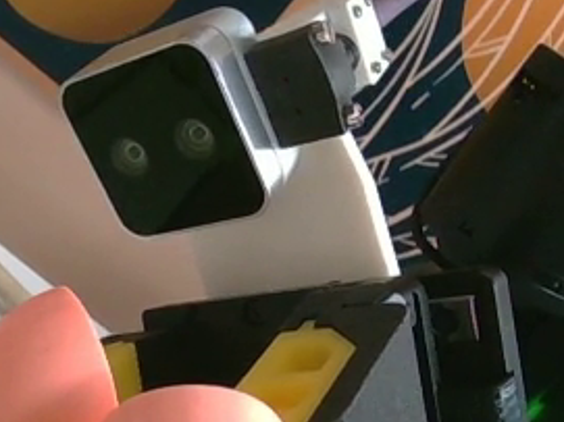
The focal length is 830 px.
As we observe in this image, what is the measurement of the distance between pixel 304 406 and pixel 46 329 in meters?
0.04

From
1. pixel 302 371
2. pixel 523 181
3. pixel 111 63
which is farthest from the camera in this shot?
pixel 523 181

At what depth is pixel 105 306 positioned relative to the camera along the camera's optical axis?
69.1cm

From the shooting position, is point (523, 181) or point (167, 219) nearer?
point (167, 219)

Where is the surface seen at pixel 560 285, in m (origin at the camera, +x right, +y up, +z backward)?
(0.075, -0.021, -0.233)

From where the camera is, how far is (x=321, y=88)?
17.3 centimetres

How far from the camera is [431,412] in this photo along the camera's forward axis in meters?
0.17

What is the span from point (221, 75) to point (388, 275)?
5.6 cm

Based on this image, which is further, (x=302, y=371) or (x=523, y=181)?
(x=523, y=181)

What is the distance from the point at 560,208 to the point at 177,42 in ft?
0.38

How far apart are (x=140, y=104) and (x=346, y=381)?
79 mm

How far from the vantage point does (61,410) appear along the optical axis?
0.327 ft

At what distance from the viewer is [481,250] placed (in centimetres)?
23.4

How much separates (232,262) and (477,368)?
59 millimetres

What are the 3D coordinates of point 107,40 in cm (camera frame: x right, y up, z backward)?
(-13.6, 13.1, -64.1)

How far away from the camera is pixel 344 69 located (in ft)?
0.58

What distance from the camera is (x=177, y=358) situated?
0.623ft

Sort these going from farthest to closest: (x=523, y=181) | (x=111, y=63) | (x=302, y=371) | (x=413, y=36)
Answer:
1. (x=413, y=36)
2. (x=523, y=181)
3. (x=111, y=63)
4. (x=302, y=371)

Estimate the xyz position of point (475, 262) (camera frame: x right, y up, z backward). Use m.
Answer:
(0.053, -0.015, -0.235)

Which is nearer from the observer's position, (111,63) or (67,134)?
(111,63)

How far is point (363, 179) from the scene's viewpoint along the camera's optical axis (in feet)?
0.59

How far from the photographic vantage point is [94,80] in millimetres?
180

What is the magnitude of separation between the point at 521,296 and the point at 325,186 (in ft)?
0.26
